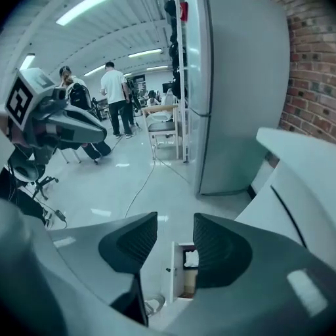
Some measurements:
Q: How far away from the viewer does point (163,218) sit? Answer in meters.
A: 0.738 m
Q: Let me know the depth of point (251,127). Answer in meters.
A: 0.418 m
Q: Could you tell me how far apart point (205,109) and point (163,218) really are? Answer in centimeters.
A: 77.5 cm
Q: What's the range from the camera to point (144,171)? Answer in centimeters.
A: 119.6 cm
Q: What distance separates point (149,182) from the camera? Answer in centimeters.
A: 105.7 cm
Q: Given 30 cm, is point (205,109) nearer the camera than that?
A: No
